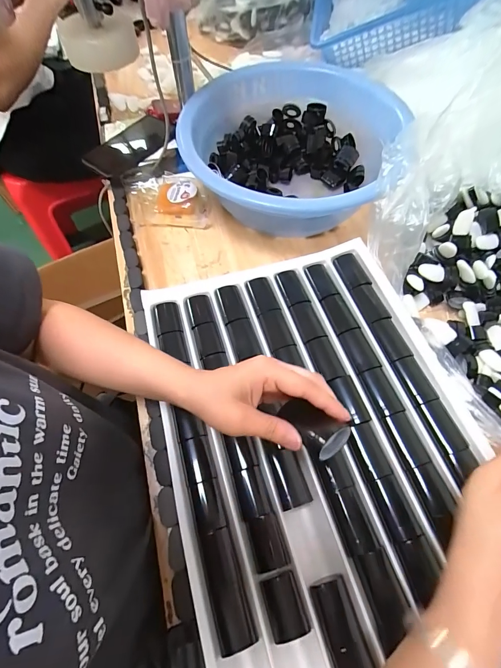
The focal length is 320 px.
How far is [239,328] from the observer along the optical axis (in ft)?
1.412

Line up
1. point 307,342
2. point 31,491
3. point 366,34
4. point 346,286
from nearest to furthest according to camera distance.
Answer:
point 31,491
point 307,342
point 346,286
point 366,34

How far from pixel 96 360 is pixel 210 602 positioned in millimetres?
245

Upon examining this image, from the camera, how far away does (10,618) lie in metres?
0.162

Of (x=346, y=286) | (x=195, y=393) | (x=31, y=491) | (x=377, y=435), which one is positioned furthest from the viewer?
(x=346, y=286)

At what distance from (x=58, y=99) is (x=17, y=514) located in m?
1.037

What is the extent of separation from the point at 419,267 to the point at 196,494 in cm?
40.7

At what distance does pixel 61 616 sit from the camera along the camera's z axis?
0.185 metres

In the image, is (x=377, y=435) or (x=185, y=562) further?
(x=377, y=435)

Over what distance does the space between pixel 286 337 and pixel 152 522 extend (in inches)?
10.11

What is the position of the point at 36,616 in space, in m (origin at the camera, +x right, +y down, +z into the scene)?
(-0.114, 0.151, 0.173)

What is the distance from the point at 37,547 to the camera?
19.7cm

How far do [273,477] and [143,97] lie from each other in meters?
0.815

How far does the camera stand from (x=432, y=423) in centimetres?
36.6

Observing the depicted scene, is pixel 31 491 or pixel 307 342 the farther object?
pixel 307 342

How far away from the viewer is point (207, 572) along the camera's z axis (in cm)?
30.8

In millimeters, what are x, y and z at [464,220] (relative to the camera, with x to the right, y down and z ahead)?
(304, -161, 462)

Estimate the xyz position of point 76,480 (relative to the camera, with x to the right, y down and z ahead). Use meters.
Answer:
(-0.134, 0.112, 0.249)

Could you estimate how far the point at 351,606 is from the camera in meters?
0.292

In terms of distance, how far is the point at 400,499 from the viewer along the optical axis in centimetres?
33.2

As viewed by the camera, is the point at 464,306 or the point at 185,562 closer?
the point at 185,562

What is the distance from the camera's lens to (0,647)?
0.152 metres

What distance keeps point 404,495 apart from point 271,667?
0.191m
